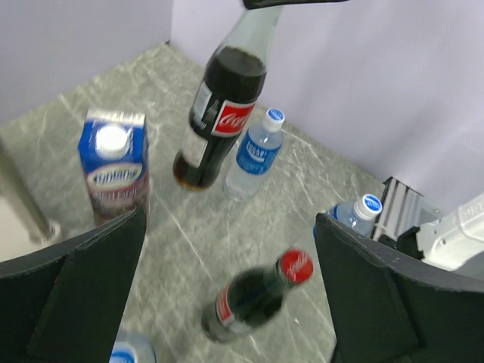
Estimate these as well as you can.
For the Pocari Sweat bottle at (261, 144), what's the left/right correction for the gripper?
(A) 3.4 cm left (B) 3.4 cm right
B
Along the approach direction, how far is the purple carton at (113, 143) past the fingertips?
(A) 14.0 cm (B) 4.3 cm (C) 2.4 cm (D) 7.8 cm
A
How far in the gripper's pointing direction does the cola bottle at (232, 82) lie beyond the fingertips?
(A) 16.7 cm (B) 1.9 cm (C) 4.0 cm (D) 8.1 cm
A
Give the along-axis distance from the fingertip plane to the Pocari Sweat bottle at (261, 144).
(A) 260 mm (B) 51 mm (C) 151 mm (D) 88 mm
A
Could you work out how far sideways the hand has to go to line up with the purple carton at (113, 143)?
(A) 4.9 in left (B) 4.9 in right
A
